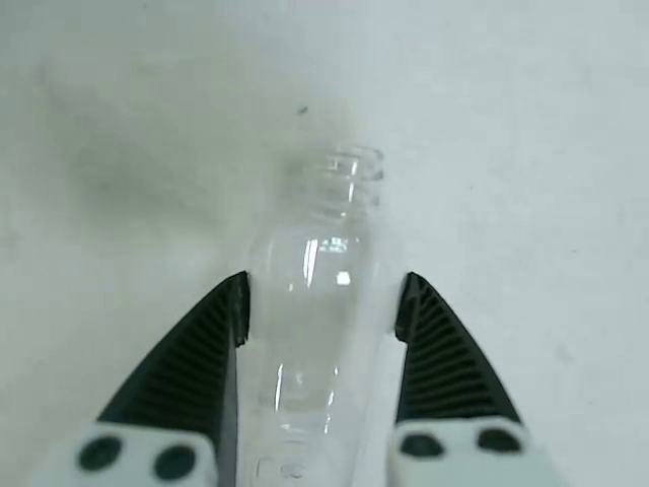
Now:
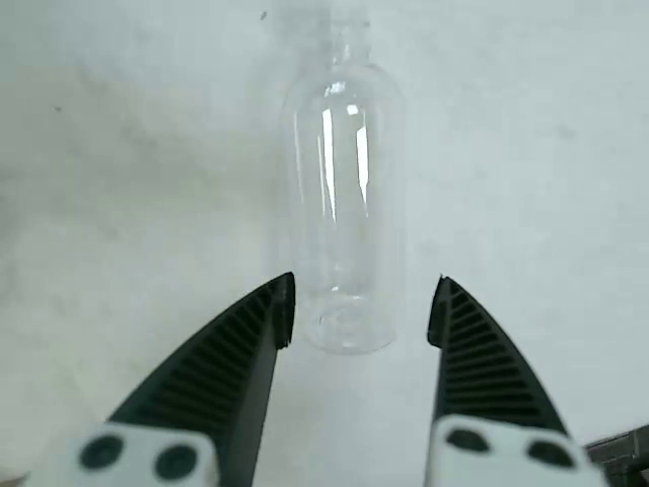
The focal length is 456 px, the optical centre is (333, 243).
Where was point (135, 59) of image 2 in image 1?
[140, 64]
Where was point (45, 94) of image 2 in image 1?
[6, 55]
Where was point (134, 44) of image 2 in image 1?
[147, 46]
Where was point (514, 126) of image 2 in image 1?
[535, 316]
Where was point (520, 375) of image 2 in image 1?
on the gripper
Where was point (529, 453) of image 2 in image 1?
on the gripper
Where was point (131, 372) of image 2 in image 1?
out of view
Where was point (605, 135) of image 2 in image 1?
[617, 360]
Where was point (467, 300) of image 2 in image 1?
on the gripper
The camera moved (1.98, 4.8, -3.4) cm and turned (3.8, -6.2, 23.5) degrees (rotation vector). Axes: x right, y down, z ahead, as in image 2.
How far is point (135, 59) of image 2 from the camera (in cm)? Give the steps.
Match in image 1: (140, 64)
Lens distortion: small
With the camera's turn undone = (140, 64) rotated by (-3.8, 6.2, -23.5) degrees = (152, 180)
Parallax in y = 180 − 59 = 121 px
Pixels from centre = 180 − 243 = -63 px
Depth = (focal length × move down − pixels from centre × move ahead) ÷ parallax = (456 × 4.8 − (-63) × (-3.4)) ÷ 121 = (2188.8 − 214.2) ÷ 121 = 1974.6 ÷ 121 = 16.3 cm
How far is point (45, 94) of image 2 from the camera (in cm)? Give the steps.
Match in image 1: (6, 55)
Lens distortion: small
With the camera's turn undone = (6, 55) rotated by (-3.8, 6.2, -23.5) degrees = (42, 223)
Parallax in y = 223 − 94 = 129 px
Pixels from centre = 223 − 243 = -20 px
Depth = (focal length × move down − pixels from centre × move ahead) ÷ parallax = (456 × 4.8 − (-20) × (-3.4)) ÷ 129 = (2188.8 − 68) ÷ 129 = 2120.8 ÷ 129 = 16.4 cm
